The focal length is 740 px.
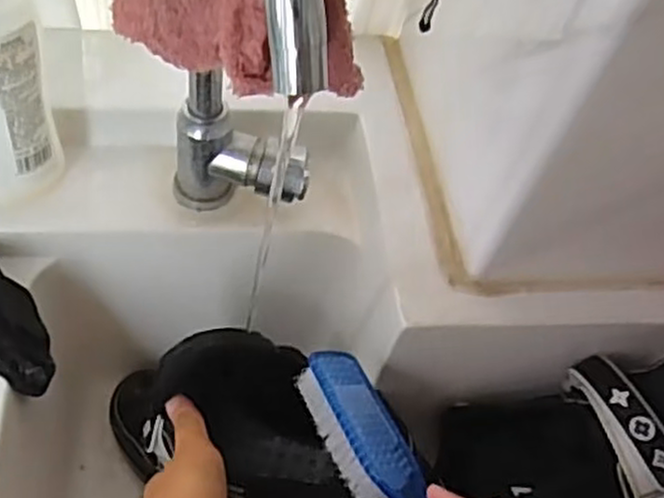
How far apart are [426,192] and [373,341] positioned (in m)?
0.12

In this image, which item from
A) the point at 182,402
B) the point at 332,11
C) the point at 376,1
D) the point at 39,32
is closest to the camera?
the point at 332,11

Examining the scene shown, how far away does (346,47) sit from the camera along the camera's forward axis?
1.234ft

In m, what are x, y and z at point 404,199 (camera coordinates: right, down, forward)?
(0.052, -0.038, 0.556)

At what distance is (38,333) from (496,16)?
0.46 metres

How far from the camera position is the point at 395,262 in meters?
0.53

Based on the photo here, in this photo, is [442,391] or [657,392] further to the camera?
[442,391]

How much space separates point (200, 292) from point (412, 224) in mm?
184

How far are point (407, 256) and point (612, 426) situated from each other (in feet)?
0.54

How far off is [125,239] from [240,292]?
4.29 inches

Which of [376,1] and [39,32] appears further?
[376,1]

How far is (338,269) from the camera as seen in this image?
0.60 m

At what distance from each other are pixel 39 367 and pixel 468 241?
31.1cm

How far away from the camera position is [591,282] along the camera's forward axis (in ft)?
1.70

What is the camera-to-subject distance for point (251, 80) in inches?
13.25

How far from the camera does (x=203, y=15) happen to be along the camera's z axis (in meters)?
0.35

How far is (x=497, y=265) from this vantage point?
1.640 ft

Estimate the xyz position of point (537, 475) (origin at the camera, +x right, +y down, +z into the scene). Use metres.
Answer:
(0.134, 0.149, 0.524)

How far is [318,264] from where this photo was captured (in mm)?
604

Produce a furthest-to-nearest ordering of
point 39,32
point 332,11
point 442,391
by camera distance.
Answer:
point 442,391 > point 39,32 > point 332,11

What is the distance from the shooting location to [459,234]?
532 millimetres

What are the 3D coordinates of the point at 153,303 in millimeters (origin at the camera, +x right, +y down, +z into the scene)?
(-147, 44, 598)

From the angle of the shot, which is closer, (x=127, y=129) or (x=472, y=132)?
(x=472, y=132)
